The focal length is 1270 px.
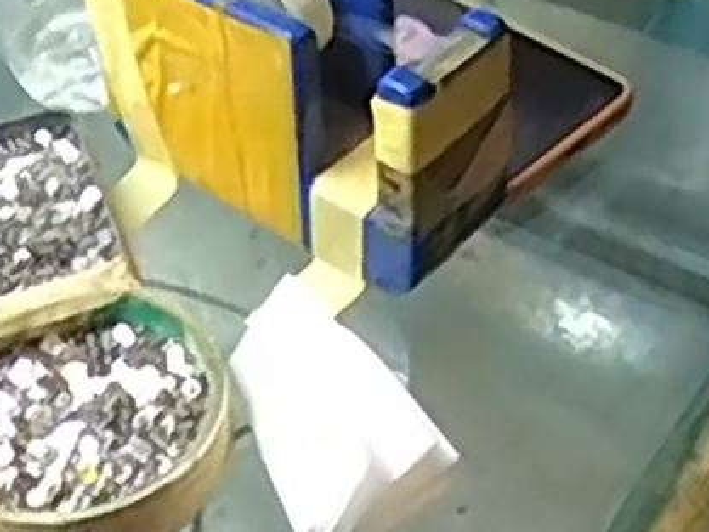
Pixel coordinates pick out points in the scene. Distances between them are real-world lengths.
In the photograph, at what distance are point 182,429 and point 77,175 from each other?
111 millimetres

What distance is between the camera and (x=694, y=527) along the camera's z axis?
0.332 m

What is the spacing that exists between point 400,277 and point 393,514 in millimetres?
75

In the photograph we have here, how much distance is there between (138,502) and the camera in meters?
0.316

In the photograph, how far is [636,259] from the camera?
627mm

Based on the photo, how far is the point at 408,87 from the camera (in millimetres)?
329

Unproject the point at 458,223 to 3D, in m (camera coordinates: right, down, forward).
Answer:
(0.030, -0.013, 0.375)

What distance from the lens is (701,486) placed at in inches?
13.44

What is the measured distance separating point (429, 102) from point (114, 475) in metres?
0.128

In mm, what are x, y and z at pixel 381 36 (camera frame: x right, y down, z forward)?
(8, -67, 372)

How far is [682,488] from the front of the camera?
0.340 metres

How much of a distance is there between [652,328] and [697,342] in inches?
0.86

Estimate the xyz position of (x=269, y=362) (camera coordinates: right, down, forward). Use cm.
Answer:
(-2.3, 2.6, 34.7)

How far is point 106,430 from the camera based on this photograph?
340 mm

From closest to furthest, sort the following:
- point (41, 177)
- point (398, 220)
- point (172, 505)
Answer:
point (172, 505) → point (398, 220) → point (41, 177)

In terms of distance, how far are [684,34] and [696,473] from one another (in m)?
0.242

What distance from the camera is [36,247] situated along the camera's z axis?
0.393m

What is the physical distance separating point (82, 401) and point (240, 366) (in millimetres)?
45

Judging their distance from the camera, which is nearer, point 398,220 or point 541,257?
point 398,220

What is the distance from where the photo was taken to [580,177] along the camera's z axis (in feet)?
2.135

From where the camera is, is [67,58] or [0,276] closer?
[0,276]

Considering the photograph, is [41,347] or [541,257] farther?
[541,257]

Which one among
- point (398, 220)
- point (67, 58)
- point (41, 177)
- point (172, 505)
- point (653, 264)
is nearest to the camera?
point (172, 505)
